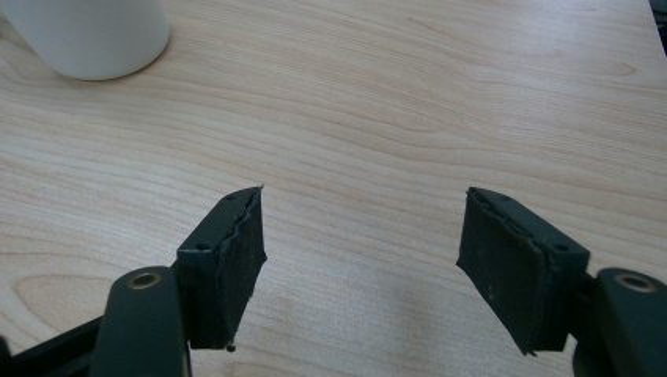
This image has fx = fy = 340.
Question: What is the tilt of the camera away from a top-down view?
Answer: 32°

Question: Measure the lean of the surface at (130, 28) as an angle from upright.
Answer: 2°

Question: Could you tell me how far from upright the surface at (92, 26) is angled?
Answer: 1°

